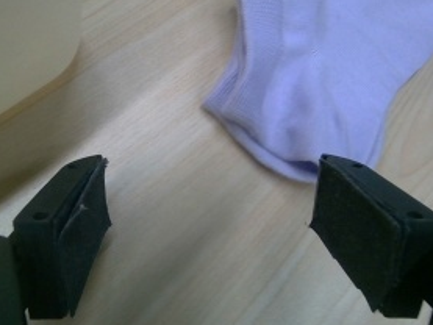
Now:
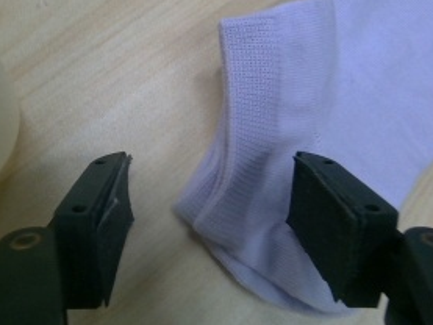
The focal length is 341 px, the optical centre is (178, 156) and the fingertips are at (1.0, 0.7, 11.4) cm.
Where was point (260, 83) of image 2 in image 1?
[267, 3]
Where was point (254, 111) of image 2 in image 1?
[264, 25]
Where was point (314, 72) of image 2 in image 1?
out of view
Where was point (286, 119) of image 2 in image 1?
[289, 34]
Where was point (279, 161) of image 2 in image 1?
[285, 69]
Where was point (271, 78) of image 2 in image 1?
[275, 0]
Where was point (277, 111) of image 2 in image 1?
[282, 27]
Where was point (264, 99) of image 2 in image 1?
[271, 16]
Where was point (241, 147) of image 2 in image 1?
[256, 52]
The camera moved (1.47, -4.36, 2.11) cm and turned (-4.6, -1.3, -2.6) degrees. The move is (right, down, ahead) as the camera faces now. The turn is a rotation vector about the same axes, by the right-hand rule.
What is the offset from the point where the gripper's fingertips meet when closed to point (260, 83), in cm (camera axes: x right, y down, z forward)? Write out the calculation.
In image 1: (267, 3)
Lens distortion: small
With the camera's turn undone = (267, 3) rotated by (4.6, 1.3, 2.6) degrees = (287, -28)
Disparity in y = -28 − 83 = -111 px
Pixels from centre = -28 − 156 = -184 px
Depth = (focal length × move down − pixels from centre × move ahead) ÷ disparity = (341 × (-4.36) − (-184) × 2.11) ÷ (-111) = (-1486.76 − (-388.24)) ÷ (-111) = -1098.52 ÷ (-111) = 9.9 cm
Right of the camera = (x − centre x) × depth ÷ focal length = (260 − 178) × 9.9 ÷ 341 = 2.4 cm
Down from the camera = (y − centre y) × depth ÷ focal length = (83 − 156) × 9.9 ÷ 341 = -2.1 cm
Offset = (right, down, depth) − fingertips = (2.4, -2.1, 9.9) − (1.0, 0.7, 11.4) = (1.4, -2.8, -1.5) cm
Would the fingertips close on that exact spot? no
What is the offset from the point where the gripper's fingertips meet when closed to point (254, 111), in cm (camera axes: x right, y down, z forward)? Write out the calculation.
In image 1: (264, 25)
Lens distortion: small
With the camera's turn undone = (264, 25) rotated by (4.6, 1.3, 2.6) degrees = (282, -4)
Disparity in y = -4 − 111 = -115 px
Pixels from centre = -4 − 156 = -160 px
Depth = (focal length × move down − pixels from centre × move ahead) ÷ disparity = (341 × (-4.36) − (-160) × 2.11) ÷ (-115) = (-1486.76 − (-337.6)) ÷ (-115) = -1149.16 ÷ (-115) = 10.0 cm
Right of the camera = (x − centre x) × depth ÷ focal length = (254 − 178) × 10.0 ÷ 341 = 2.2 cm
Down from the camera = (y − centre y) × depth ÷ focal length = (111 − 156) × 10.0 ÷ 341 = -1.3 cm
Offset = (right, down, depth) − fingertips = (2.2, -1.3, 10.0) − (1.0, 0.7, 11.4) = (1.2, -2.0, -1.4) cm
Would the fingertips close on that exact spot? no
